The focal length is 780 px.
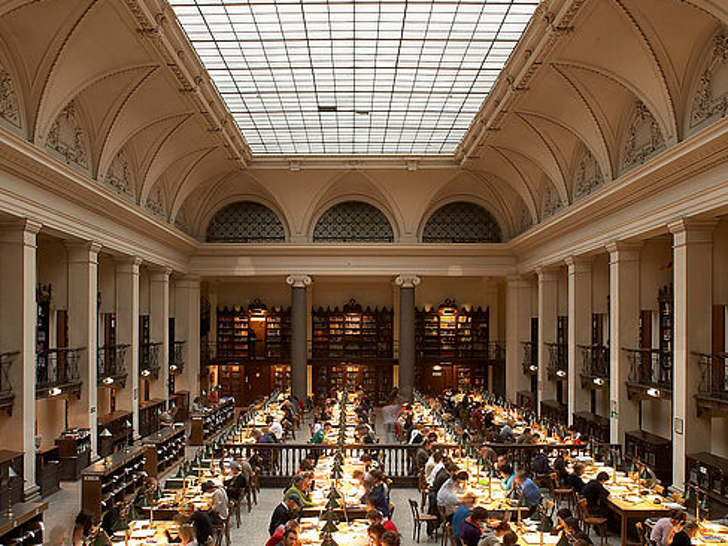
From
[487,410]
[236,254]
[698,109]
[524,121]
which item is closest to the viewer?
[698,109]

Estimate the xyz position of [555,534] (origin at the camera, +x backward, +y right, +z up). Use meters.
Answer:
(-9.01, 2.24, -3.07)

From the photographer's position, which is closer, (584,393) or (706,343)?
(706,343)

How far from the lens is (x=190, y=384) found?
1016 inches

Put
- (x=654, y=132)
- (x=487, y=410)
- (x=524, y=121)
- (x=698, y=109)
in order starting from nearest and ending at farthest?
(x=698, y=109)
(x=654, y=132)
(x=524, y=121)
(x=487, y=410)

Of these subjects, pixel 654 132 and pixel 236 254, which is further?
pixel 236 254

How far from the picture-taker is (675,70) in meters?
12.5

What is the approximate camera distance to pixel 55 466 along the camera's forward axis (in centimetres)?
1491

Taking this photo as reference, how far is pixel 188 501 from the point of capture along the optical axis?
10.7 meters

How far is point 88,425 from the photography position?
16244 mm

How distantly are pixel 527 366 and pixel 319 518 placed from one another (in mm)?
16540

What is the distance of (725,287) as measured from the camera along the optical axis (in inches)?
570

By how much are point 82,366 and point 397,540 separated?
35.2 ft

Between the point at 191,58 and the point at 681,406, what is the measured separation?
10.4 meters

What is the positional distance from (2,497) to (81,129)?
7160 millimetres

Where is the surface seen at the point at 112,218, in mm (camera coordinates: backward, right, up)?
(-17632, -5655, 1209)

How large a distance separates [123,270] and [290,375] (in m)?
10.2

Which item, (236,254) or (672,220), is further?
(236,254)

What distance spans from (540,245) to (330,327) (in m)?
9.27

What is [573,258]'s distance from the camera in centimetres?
1959

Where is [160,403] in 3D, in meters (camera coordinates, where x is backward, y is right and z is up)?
(-22.64, -5.96, -3.83)

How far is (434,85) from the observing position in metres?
16.3

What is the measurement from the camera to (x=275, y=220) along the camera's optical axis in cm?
2658
